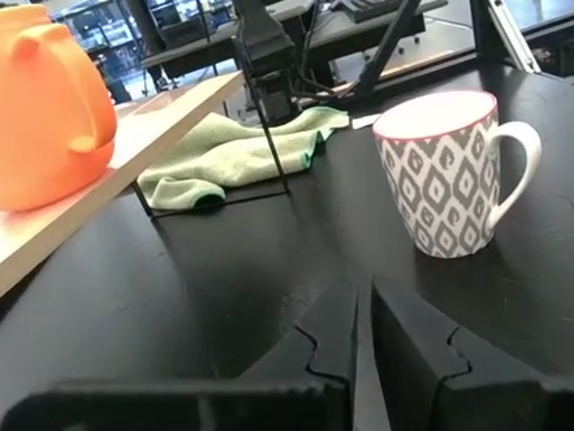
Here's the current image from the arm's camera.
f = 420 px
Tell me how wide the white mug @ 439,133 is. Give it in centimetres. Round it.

10 cm

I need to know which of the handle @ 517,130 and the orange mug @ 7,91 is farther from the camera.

the handle

